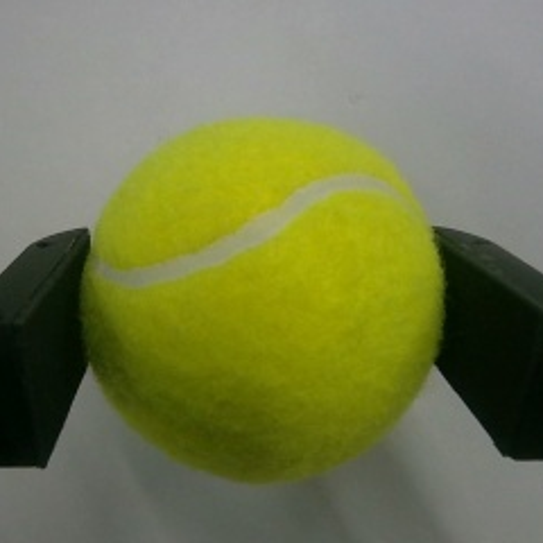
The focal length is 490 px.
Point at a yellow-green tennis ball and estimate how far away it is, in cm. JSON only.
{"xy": [263, 283], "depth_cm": 7.0}
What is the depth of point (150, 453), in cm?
13.5
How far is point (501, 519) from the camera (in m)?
0.124
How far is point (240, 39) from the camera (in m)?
0.173
